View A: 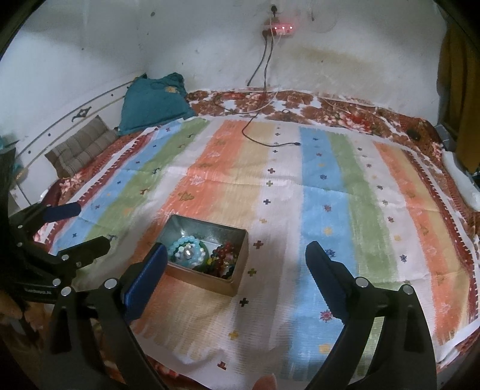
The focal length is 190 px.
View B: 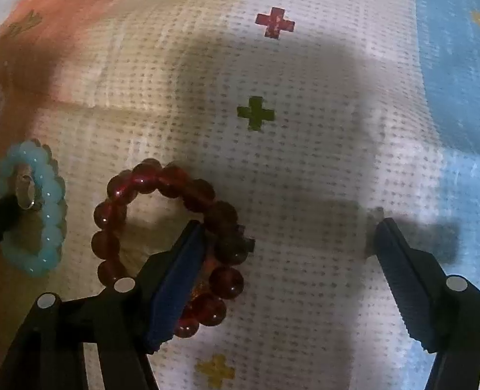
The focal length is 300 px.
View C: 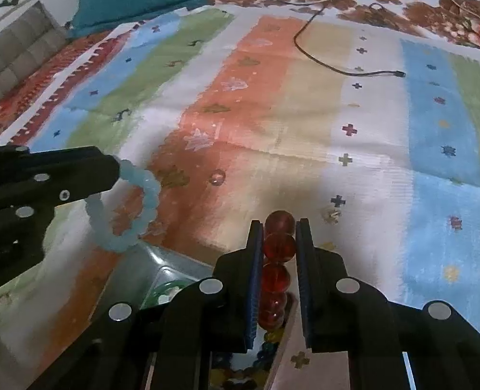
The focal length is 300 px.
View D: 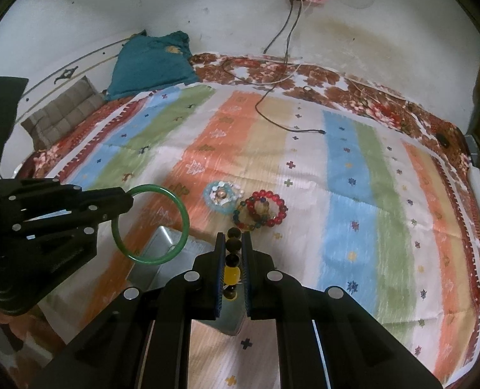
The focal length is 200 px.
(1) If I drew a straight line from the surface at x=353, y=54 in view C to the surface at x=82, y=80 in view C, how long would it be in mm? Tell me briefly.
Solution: 541 millimeters
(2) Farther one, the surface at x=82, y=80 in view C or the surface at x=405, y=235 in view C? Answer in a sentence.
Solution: That would be the surface at x=82, y=80 in view C.
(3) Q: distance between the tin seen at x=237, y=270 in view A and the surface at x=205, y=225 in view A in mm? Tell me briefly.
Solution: Roughly 96 millimeters in a straight line.
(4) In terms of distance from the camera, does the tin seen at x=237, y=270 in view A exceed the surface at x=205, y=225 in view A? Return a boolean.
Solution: False
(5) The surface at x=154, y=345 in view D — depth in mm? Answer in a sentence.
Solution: I'd estimate 42 millimeters.
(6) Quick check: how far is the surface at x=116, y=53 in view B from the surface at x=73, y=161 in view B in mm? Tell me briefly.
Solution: roughly 60 millimeters
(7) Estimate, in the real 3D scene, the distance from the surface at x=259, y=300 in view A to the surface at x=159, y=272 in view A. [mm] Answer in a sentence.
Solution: I get 205 millimeters.
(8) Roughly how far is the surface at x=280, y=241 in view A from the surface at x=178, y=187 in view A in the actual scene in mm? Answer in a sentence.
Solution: I get 280 millimeters.
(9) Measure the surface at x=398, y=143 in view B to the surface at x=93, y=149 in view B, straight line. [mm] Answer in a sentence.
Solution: It comes to 137 millimeters.
